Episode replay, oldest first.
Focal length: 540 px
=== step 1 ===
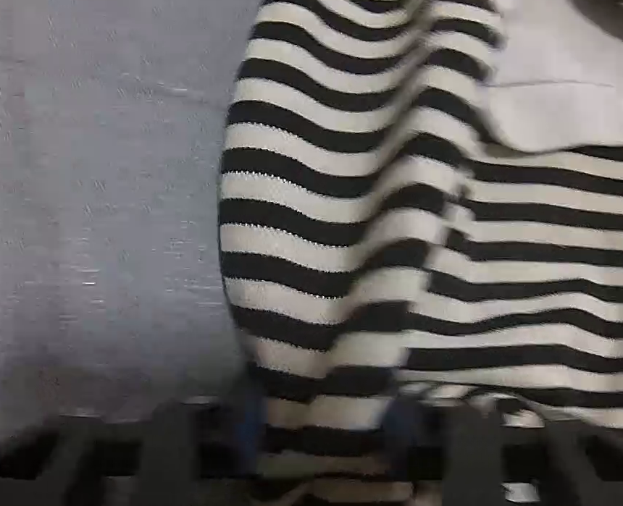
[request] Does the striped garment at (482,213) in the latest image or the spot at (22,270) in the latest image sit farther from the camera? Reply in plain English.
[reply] Looks like the striped garment at (482,213) in the latest image.
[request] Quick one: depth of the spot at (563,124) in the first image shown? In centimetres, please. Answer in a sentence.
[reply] The spot at (563,124) in the first image shown sits about 19.9 cm away.
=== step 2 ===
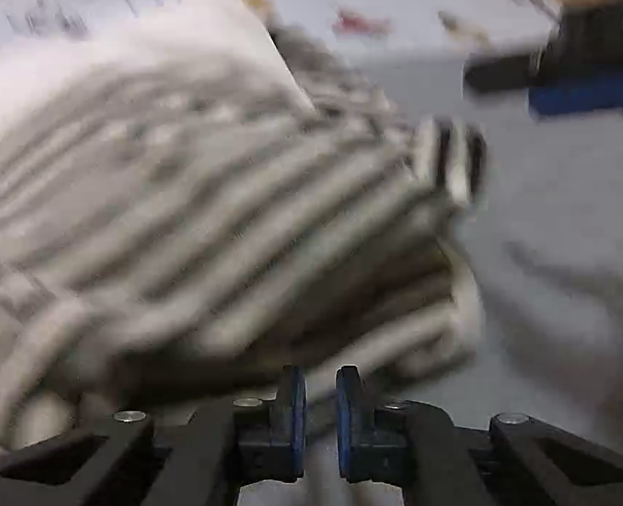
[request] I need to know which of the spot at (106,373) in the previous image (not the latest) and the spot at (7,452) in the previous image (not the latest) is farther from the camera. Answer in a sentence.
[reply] The spot at (106,373) in the previous image (not the latest) sits farther back.
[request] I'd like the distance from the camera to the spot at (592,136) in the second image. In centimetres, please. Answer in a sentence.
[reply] The spot at (592,136) in the second image sits about 43.8 cm away.
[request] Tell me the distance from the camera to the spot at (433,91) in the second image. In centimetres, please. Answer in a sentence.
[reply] Its depth is about 44.1 cm.
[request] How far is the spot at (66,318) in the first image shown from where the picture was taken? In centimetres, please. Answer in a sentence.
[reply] The depth is 16.0 cm.
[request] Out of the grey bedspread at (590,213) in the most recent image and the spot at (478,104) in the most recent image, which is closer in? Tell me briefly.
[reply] The grey bedspread at (590,213) in the most recent image.
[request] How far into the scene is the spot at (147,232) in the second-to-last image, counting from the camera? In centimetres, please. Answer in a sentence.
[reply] The spot at (147,232) in the second-to-last image sits about 17.0 cm away.
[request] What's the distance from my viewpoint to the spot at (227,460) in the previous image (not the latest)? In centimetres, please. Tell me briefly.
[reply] Maybe 9.3 cm.
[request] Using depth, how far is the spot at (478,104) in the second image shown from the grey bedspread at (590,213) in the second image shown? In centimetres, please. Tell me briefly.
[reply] About 14.2 cm, straight-line.
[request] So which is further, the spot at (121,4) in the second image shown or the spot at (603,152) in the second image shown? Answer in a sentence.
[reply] The farther one is the spot at (121,4) in the second image shown.
